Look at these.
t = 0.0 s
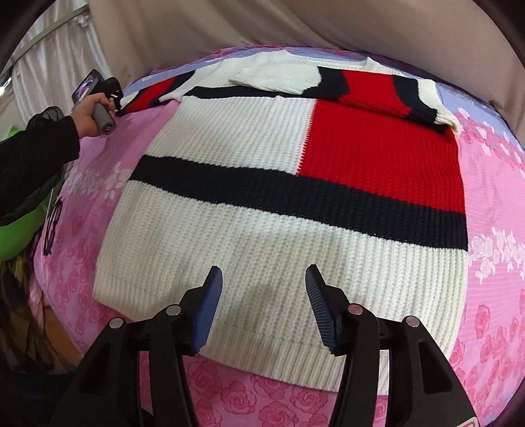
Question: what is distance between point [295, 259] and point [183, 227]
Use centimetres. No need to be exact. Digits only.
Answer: 11

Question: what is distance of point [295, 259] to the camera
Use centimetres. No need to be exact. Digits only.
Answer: 16

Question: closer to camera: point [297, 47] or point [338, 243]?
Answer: point [338, 243]

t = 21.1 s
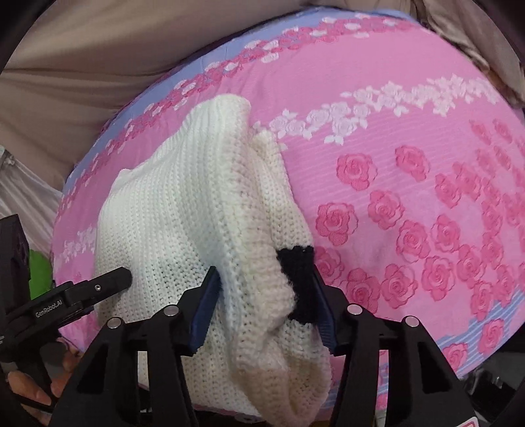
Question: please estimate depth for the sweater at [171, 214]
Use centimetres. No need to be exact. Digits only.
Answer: 13

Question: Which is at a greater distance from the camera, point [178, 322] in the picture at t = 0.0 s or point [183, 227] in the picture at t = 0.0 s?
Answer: point [183, 227] in the picture at t = 0.0 s

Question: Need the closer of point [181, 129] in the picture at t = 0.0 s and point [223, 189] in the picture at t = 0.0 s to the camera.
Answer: point [223, 189] in the picture at t = 0.0 s

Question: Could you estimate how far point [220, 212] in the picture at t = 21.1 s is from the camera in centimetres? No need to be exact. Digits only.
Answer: 11

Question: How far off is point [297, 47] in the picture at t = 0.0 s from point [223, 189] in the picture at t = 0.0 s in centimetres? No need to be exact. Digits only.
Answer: 52

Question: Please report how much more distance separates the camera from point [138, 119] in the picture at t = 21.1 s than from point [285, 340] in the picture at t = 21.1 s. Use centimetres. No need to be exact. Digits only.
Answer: 30

